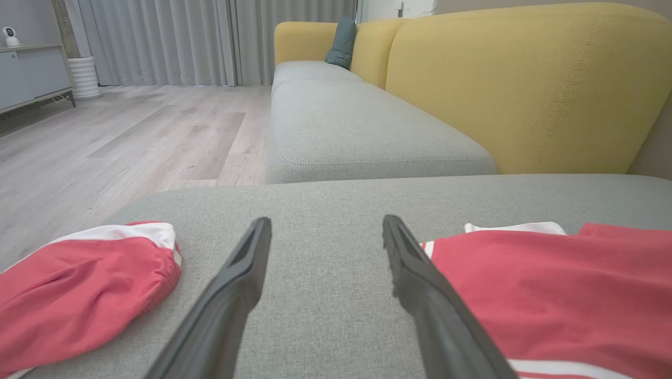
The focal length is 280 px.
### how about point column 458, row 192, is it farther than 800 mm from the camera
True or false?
false

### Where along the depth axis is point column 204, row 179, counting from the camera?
approximately 1250 mm

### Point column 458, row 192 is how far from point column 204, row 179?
approximately 1130 mm

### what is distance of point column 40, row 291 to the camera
approximately 191 mm

